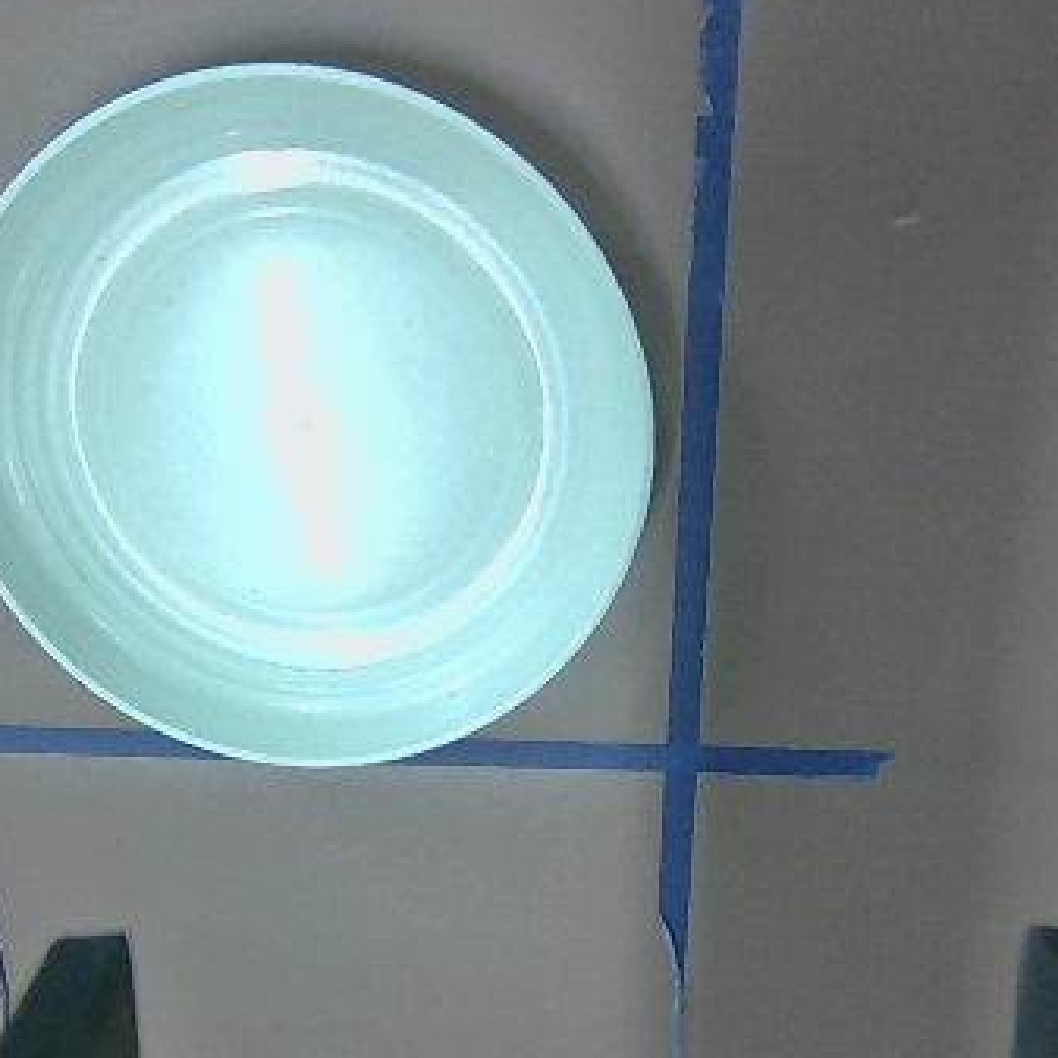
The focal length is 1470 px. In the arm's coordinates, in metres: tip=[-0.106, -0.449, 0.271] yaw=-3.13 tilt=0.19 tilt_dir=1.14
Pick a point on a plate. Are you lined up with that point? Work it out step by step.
Plate: at (299, 394)
Where the gripper would land: (607, 398)
Offset right in the image: about -0.086 m
Offset up in the image: about -0.001 m
Image right, in the arm's axes = (cos(yaw), sin(yaw)) = (cos(-3.13), sin(-3.13)) = (-1.000, -0.012)
Image up, in the arm's axes = (-sin(yaw), cos(yaw)) = (0.012, -1.000)
Move = offset right * image right + offset up * image up = -0.086 * (-1.000, -0.012) + (-0.001) * (0.012, -1.000) = (0.086, 0.002) m
Goal = tip + move = (-0.106, -0.449) + (0.086, 0.002) = (-0.020, -0.447) m
Distance to move = sqrt(0.086^2 + 0.002^2) = 0.086 m
Lined up (within 0.02 m)? 0.086 >= 0.02, so no
